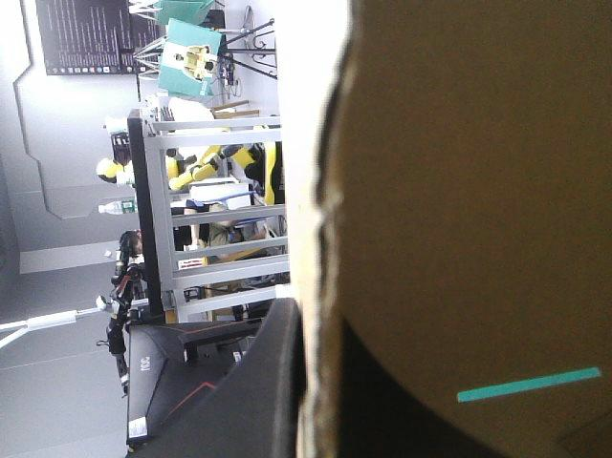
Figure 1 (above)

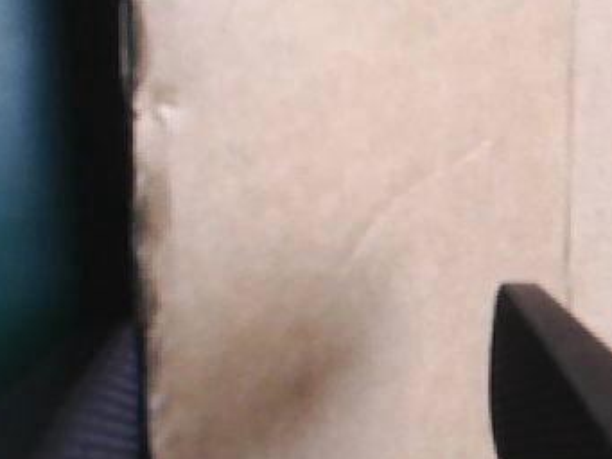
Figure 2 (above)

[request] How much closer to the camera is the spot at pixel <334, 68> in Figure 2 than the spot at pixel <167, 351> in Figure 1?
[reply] 1.63 metres.
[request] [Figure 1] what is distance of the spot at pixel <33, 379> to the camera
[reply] Around 3.67 metres.
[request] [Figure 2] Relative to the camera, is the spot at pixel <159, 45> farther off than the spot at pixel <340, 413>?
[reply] Nope.
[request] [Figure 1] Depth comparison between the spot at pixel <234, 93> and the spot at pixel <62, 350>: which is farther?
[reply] The spot at pixel <234, 93>.
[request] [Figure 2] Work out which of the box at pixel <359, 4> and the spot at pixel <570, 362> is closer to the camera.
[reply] The spot at pixel <570, 362>.
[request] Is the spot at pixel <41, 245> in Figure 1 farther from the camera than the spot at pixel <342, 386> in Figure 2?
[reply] Yep.
